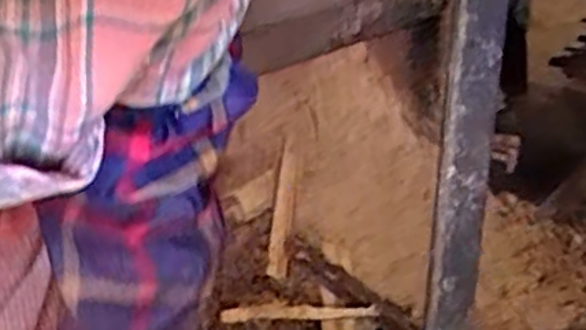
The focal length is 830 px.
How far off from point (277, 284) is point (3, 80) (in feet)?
4.664

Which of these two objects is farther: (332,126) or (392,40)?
(392,40)

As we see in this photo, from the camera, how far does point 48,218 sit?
1.572ft

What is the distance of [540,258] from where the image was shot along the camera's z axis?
2.070 meters

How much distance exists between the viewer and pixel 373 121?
7.182ft

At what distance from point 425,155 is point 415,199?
8.05 inches

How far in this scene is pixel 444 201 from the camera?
1030mm

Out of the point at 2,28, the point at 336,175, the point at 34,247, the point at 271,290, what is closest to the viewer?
the point at 2,28

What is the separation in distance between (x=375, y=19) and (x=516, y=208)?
0.708 metres

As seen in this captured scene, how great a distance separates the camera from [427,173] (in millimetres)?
2091

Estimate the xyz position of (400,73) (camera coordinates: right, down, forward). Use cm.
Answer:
(29.6, -25.5, 234.4)

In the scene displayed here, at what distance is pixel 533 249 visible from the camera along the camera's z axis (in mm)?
2107

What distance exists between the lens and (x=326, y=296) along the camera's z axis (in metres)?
1.696

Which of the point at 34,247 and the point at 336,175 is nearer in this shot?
the point at 34,247

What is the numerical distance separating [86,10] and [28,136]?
0.075 m

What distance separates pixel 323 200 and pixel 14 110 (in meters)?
1.566

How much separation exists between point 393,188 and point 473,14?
41.81 inches

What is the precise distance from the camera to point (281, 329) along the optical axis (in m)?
1.588

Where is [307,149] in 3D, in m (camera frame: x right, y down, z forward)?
(0.033, -0.035, 1.950)

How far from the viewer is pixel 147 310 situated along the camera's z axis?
0.474 meters

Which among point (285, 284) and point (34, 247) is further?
point (285, 284)

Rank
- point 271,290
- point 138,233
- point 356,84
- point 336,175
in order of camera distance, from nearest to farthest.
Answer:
point 138,233 → point 271,290 → point 336,175 → point 356,84

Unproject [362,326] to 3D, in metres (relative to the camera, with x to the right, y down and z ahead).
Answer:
(0.140, 0.330, 1.721)
